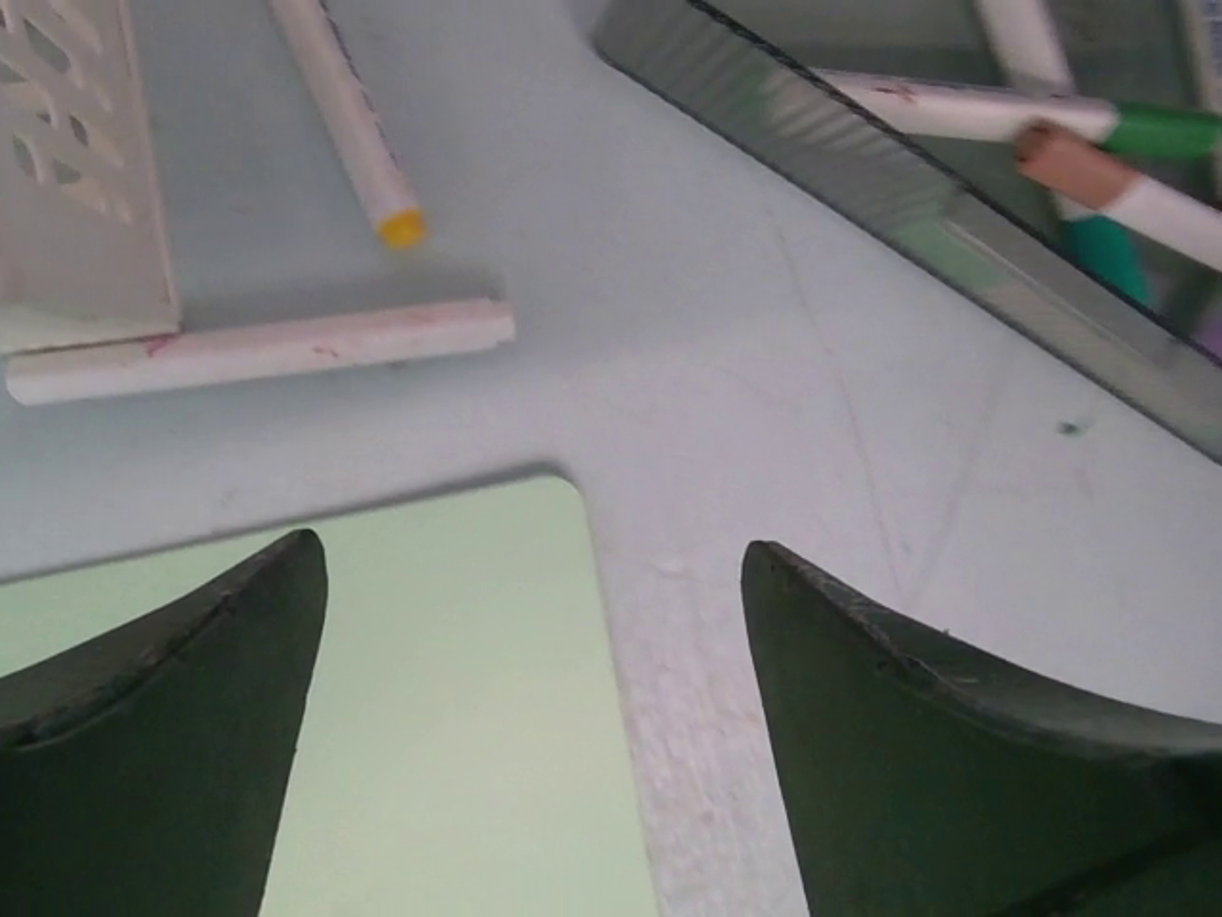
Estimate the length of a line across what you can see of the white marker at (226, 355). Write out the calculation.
Real size ≈ 12.2 cm
Endpoints: (6, 382), (512, 322)
Size in pixels = √((512 - 6)² + (382 - 322)²) = 510 px
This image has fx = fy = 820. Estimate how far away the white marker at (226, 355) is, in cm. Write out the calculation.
Distance from the camera = focal length × real size / size in pixels = 820 × 12.2 / 510 = 19.6 cm
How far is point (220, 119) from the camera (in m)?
0.202
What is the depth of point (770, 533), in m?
0.237
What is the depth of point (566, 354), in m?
0.222
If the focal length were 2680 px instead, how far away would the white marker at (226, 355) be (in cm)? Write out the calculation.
Distance from the camera = focal length × real size / size in pixels = 2680 × 12.2 / 510 = 64.1 cm
